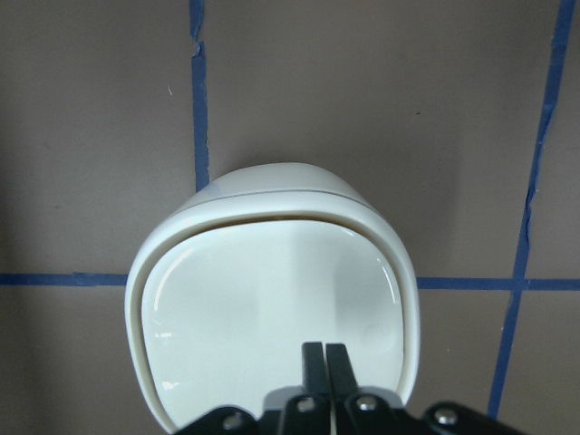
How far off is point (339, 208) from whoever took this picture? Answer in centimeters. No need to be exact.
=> 17 centimeters
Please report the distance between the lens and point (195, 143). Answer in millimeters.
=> 293 millimeters
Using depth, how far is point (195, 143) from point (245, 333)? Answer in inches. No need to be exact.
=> 6 inches
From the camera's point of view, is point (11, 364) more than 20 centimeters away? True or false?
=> true
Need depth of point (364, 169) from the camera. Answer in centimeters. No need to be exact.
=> 30 centimeters
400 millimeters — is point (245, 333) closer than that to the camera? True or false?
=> true
